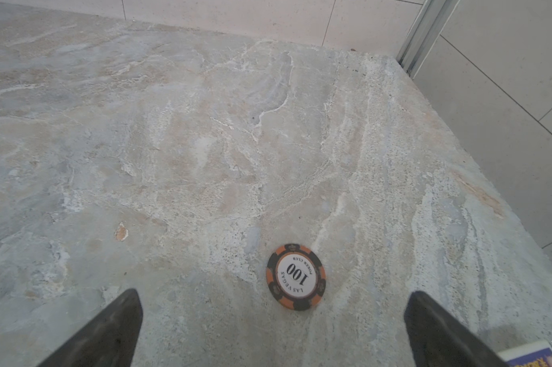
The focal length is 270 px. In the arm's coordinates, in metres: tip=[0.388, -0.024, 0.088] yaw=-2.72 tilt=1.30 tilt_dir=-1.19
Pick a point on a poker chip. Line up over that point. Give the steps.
Poker chip: at (296, 277)
Where the gripper would land: (254, 357)
Gap right in the picture ≈ 0.025 m
Gap up in the picture ≈ 0.041 m
Picture right, in the arm's axes = (cos(yaw), sin(yaw)) = (cos(-2.72), sin(-2.72)) = (-0.912, -0.409)
Picture up, in the arm's axes = (-sin(yaw), cos(yaw)) = (0.409, -0.912)
Move = gap right · picture right + gap up · picture up = 0.025 · (-0.912, -0.409) + 0.041 · (0.409, -0.912) = (-0.006, -0.048) m
Goal = tip + move = (0.388, -0.024) + (-0.006, -0.048) = (0.382, -0.072) m
Length of the move = √((-0.006)² + (-0.048)²) = 0.048 m
Lined up before moving (within 0.02 m)? 0.048 ≥ 0.02, so no
